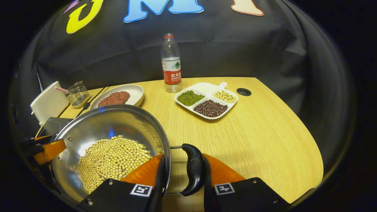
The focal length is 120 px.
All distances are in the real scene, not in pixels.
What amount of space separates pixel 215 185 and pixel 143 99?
360 mm

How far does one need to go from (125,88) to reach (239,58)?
50.5 cm

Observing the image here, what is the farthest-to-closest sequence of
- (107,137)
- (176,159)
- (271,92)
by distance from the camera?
(271,92) → (107,137) → (176,159)

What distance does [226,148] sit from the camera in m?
0.20

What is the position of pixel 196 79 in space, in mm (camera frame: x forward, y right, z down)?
(485, 34, -132)

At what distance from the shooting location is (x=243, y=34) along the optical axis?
1.176ft

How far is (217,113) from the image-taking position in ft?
0.89

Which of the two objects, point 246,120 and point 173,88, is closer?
point 246,120

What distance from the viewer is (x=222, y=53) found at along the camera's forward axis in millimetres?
429

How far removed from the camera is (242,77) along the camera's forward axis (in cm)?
48.8

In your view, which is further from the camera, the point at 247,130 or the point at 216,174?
the point at 247,130

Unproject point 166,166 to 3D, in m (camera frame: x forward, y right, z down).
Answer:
(0.113, -0.024, 0.078)

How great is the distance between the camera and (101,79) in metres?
0.46

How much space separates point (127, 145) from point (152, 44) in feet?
1.41

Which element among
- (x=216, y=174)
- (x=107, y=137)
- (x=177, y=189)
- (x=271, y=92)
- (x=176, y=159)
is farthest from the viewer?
(x=271, y=92)

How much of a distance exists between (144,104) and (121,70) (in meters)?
0.27

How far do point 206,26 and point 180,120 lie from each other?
0.43 m

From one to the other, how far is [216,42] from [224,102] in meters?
0.30

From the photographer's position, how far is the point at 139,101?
1.044ft

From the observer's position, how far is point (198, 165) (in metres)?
0.11

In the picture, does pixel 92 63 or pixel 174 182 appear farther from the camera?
pixel 92 63

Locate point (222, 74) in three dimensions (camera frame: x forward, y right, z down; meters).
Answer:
(0.492, 0.158, -0.161)

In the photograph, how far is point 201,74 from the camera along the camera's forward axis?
1.601ft
